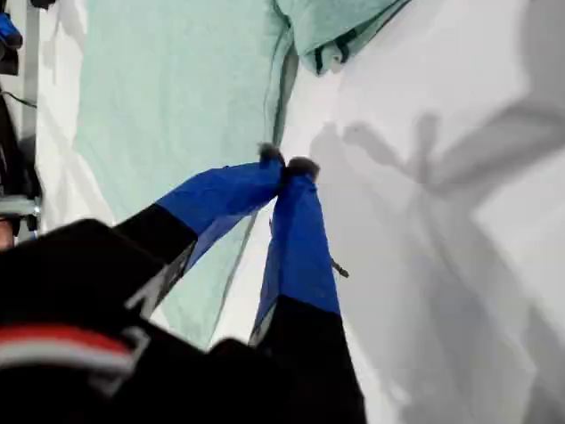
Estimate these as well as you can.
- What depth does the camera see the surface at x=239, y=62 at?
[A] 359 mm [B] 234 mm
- B
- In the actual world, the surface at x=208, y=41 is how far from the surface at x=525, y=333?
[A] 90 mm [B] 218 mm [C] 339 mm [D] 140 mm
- B
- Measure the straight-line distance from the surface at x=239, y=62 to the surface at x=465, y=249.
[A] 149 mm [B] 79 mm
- A
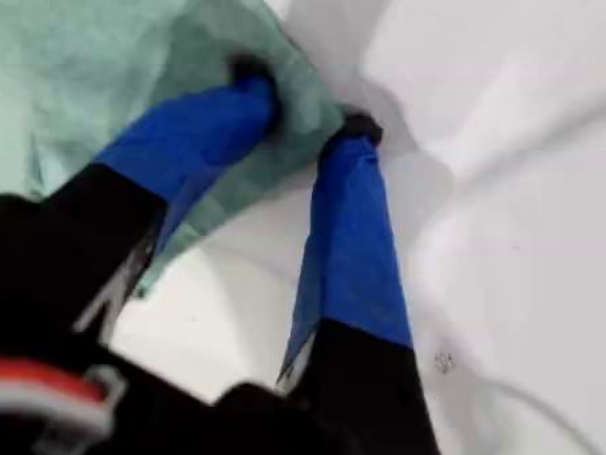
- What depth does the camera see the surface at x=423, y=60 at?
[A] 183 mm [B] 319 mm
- A
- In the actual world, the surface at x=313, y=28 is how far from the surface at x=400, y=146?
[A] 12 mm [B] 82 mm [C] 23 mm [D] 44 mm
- D
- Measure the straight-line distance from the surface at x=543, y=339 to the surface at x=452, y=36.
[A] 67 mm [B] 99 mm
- B
